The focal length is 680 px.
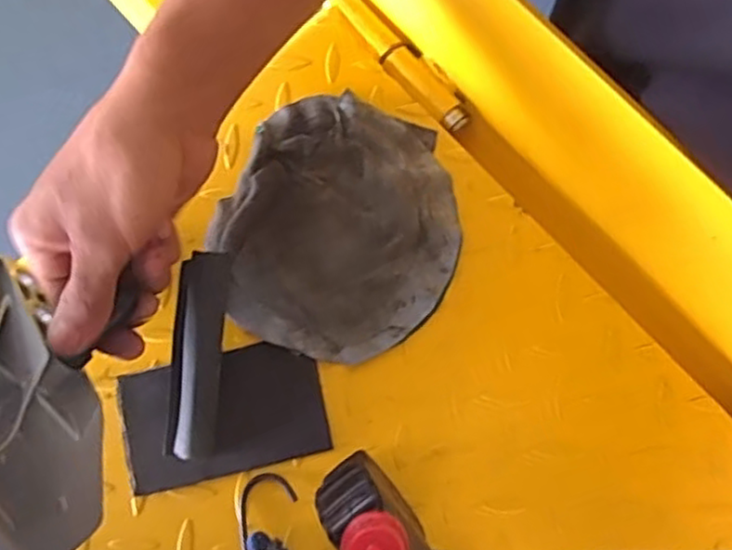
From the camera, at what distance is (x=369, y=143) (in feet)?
1.38

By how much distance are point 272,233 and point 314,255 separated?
30mm

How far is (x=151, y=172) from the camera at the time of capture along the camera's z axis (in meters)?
0.32

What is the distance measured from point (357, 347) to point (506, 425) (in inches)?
3.83

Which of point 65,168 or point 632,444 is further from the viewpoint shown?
point 632,444

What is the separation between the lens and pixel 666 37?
30.5 cm

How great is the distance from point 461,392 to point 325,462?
0.09 meters

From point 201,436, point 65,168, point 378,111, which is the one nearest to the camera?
point 65,168

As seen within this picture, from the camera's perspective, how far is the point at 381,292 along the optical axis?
401mm

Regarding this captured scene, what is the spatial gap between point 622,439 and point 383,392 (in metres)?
0.14

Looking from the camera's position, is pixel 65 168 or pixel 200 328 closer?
pixel 65 168

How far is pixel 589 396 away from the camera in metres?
0.40

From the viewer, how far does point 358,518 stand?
11.13 inches

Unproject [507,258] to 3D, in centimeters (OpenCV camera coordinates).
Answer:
(8.6, -1.0, 41.2)

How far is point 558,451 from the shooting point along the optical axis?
15.31 inches

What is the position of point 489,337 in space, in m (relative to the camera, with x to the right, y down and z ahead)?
(0.073, 0.037, 0.402)

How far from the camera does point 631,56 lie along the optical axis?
34.5 centimetres

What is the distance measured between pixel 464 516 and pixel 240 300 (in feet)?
0.59

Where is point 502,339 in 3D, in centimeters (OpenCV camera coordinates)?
(8.1, 3.8, 40.2)

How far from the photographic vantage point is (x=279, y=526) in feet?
1.24

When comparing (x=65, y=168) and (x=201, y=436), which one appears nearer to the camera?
(x=65, y=168)

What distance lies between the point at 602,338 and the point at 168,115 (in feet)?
0.89

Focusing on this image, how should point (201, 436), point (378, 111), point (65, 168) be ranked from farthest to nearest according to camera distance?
point (378, 111), point (201, 436), point (65, 168)
